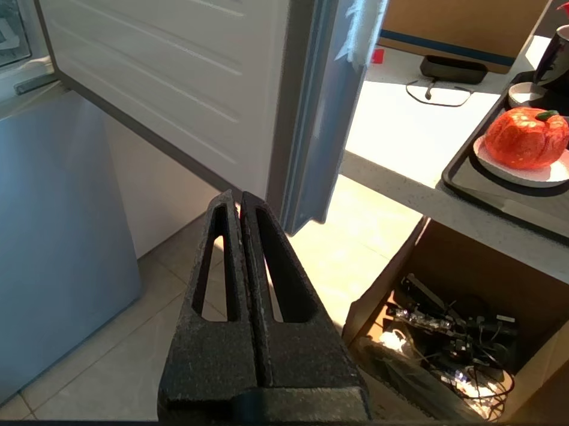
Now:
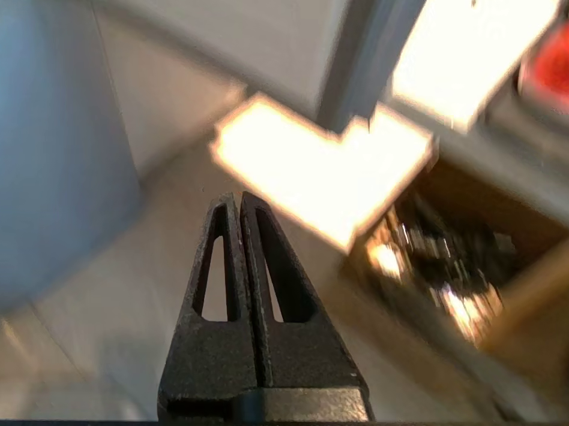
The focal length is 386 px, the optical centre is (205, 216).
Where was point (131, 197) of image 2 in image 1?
[130, 281]
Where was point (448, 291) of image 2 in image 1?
[461, 380]
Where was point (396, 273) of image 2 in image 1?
[403, 356]
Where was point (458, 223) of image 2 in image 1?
[459, 305]
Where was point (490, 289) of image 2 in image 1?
[505, 377]
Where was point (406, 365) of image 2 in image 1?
out of view
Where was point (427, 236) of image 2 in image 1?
[430, 320]
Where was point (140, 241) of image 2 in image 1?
[138, 327]
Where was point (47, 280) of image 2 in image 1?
[39, 367]
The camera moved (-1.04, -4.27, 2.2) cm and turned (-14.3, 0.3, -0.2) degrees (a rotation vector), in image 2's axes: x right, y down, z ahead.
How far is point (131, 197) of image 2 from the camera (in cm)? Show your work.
In image 1: (130, 281)
Lens distortion: small
Corrected for the turn = (130, 281) rotated by (14.3, -0.3, 0.2) degrees = (129, 184)
Shift in y = 184 − 197 = -13 px
Pixels from centre = 184 − 216 = -32 px
Depth = (focal length × move down − pixels from centre × move ahead) / shift = (386 × (-4.27) − (-32) × 2.2) / (-13) = (-1648.22 − (-70.4)) / (-13) = -1577.82 / (-13) = 121.4 cm
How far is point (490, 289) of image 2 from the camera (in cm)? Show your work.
In image 1: (505, 377)
Lens distortion: too large to triangulate
Estimated depth ≈ 116.4 cm
